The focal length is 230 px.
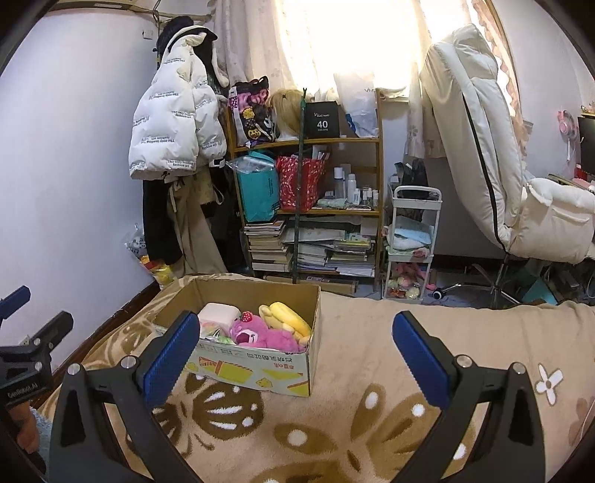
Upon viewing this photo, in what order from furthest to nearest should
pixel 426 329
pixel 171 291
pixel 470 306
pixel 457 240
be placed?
pixel 457 240, pixel 470 306, pixel 171 291, pixel 426 329

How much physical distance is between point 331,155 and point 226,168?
22.86 inches

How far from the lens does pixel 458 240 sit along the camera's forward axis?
1145mm

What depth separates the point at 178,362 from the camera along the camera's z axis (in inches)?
3.08

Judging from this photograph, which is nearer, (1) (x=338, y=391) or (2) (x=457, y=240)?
(1) (x=338, y=391)

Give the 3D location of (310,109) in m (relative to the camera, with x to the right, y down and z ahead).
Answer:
(0.061, -0.589, 0.856)

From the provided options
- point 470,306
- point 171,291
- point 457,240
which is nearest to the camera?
point 171,291

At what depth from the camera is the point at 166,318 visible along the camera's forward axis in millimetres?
324

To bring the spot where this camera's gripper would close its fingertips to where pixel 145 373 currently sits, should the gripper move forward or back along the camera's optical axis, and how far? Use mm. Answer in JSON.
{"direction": "back", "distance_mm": 73}

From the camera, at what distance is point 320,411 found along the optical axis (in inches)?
10.46

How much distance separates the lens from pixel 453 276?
1.117 meters

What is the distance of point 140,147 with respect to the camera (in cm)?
64.9

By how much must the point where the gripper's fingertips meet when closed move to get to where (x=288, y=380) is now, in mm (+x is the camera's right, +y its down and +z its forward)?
(-12, 143, 141)

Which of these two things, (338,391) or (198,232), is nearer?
(338,391)

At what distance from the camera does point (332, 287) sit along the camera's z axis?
1171mm

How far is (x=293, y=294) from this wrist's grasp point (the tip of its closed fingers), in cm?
24.7

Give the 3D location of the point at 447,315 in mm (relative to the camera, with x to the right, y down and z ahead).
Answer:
(322, 146, 396)

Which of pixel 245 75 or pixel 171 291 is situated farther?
pixel 245 75

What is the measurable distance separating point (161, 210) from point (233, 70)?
858 mm

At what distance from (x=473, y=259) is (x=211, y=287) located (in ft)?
4.816

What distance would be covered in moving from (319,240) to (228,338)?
80.8 cm

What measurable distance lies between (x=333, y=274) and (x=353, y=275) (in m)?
0.104

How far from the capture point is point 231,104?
0.876 meters

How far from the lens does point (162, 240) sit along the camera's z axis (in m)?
1.012

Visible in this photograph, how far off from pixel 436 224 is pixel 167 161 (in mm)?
1044

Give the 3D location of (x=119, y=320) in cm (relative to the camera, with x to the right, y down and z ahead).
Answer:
(-102.5, 42.9, 98.5)

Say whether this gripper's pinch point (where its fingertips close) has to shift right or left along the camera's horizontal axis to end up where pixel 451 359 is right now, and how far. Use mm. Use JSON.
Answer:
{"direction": "right", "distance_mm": 55}
